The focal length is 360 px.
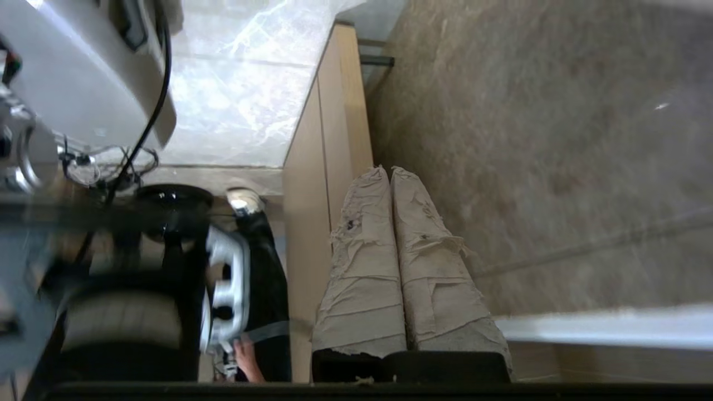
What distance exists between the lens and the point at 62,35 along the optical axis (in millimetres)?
422

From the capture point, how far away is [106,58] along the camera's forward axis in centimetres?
47.2

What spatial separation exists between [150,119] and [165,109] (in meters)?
0.033

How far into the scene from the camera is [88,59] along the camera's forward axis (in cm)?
46.0

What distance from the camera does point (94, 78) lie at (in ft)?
1.599

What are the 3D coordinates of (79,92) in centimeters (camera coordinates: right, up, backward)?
(-39.6, 15.6, -50.5)

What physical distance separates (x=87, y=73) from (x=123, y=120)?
11.0 centimetres

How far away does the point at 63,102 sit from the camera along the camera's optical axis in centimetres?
51.5

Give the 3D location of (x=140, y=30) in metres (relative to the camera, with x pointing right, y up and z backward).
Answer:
(-0.299, 0.235, -0.488)

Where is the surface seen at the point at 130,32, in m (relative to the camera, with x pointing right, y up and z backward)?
(-0.309, 0.229, -0.481)

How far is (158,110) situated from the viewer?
600mm

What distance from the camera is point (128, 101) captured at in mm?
545

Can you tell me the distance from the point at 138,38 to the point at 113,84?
0.076 metres

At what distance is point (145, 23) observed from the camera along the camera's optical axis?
19.39 inches

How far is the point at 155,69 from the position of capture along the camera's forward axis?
567 mm
